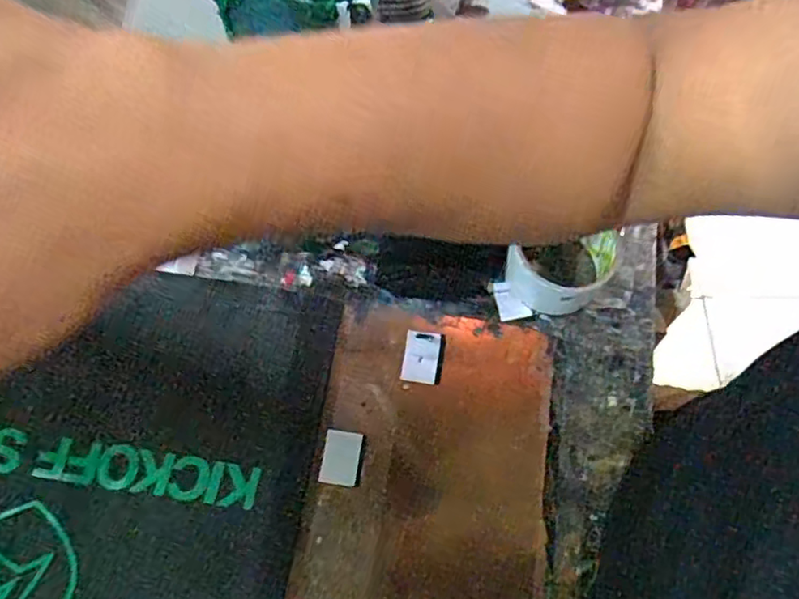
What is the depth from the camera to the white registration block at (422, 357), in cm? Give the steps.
Edges: (425, 331), (419, 384)
Physical span across the line of sight ≈ 4.2 cm
Span in the image = √((425 - 419)² + (384 - 331)²) = 53 px
Focal length ≈ 600 px
Depth = focal length · physical span / span in the image = 600 · 4.2 / 53 = 47.5 cm
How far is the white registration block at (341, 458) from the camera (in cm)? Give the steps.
Edges: (345, 431), (336, 486)
Physical span across the line of sight ≈ 4.1 cm
Span in the image = √((345 - 336)² + (486 - 431)²) = 56 px
Depth = focal length · physical span / span in the image = 600 · 4.1 / 56 = 43.9 cm
